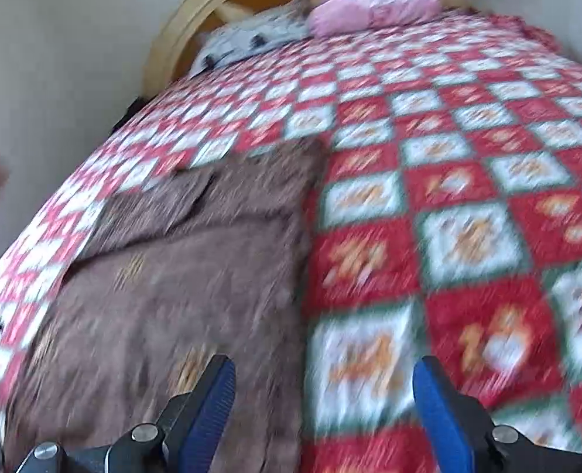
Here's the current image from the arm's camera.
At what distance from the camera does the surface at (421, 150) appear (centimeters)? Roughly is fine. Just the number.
43
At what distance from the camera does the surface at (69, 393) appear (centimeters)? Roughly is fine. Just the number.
31
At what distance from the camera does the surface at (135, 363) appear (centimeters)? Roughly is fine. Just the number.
31
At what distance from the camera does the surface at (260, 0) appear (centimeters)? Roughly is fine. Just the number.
162
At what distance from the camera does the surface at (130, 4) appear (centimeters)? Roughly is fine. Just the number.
171
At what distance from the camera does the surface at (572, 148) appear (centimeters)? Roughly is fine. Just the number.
34
